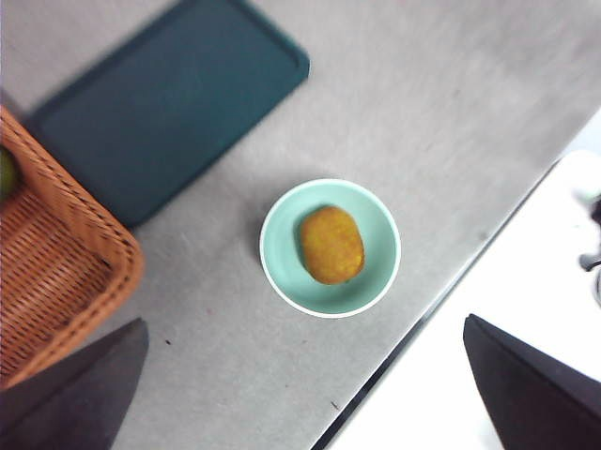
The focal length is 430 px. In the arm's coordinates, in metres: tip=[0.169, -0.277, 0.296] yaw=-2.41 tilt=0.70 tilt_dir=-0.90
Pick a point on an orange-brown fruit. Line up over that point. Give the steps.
Orange-brown fruit: pixel (331, 244)
Where the gripper would land: (293, 360)
Gap right in the image ≈ 0.032 m
Gap up in the image ≈ 0.096 m
Image right, in the arm's axes = (cos(yaw), sin(yaw)) = (cos(-2.41), sin(-2.41)) = (-0.744, -0.668)
Image up, in the arm's axes = (-sin(yaw), cos(yaw)) = (0.668, -0.744)
Move = gap right · image right + gap up · image up = 0.032 · (-0.744, -0.668) + 0.096 · (0.668, -0.744) = (0.040, -0.093) m
Goal = tip + move = (0.169, -0.277) + (0.040, -0.093) = (0.209, -0.370) m
Distance to move = √(0.040² + (-0.093)²) = 0.101 m
Lined up already (within 0.02 m)? 0.101 ≥ 0.02, so no
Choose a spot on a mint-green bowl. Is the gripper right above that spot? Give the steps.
Mint-green bowl: pixel (279, 274)
Where the gripper would land: (293, 360)
Gap right in the image ≈ -0.013 m
Gap up in the image ≈ 0.075 m
Image right, in the arm's axes = (cos(yaw), sin(yaw)) = (cos(-2.41), sin(-2.41)) = (-0.744, -0.668)
Image up, in the arm's axes = (-sin(yaw), cos(yaw)) = (0.668, -0.744)
Move = gap right · image right + gap up · image up = -0.013 · (-0.744, -0.668) + 0.075 · (0.668, -0.744) = (0.060, -0.047) m
Goal = tip + move = (0.169, -0.277) + (0.060, -0.047) = (0.229, -0.324) m
Distance to move = √(0.060² + (-0.047)²) = 0.076 m
Lined up (within 0.02 m)? 0.076 ≥ 0.02, so no
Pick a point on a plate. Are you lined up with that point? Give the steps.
Plate: pixel (170, 104)
Where the gripper would land: (293, 360)
Gap right in the image ≈ -0.128 m
Gap up in the image ≈ 0.252 m
Image right, in the arm's axes = (cos(yaw), sin(yaw)) = (cos(-2.41), sin(-2.41)) = (-0.744, -0.668)
Image up, in the arm's axes = (-sin(yaw), cos(yaw)) = (0.668, -0.744)
Move = gap right · image right + gap up · image up = -0.128 · (-0.744, -0.668) + 0.252 · (0.668, -0.744) = (0.264, -0.102) m
Goal = tip + move = (0.169, -0.277) + (0.264, -0.102) = (0.433, -0.379) m
Distance to move = √(0.264² + (-0.102)²) = 0.283 m
Lined up (within 0.02 m)? 0.283 ≥ 0.02, so no
